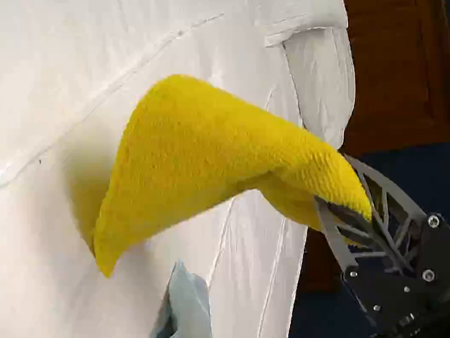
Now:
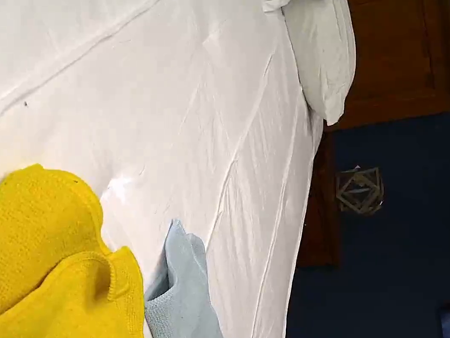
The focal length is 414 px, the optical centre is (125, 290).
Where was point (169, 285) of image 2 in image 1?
[173, 329]
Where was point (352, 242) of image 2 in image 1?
hidden
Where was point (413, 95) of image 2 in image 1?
[412, 124]
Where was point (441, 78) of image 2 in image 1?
[440, 108]
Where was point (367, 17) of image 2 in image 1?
[366, 48]
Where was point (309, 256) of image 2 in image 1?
[309, 283]
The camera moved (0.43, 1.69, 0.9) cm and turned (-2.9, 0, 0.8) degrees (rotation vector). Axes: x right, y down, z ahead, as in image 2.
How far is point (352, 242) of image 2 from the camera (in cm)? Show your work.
Same point in image 1: hidden, so can't triangulate
Depth ≈ 200.1 cm
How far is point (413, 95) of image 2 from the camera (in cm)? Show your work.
Same point in image 1: (412, 124)
Lens distortion: too large to triangulate
Depth ≈ 166.7 cm
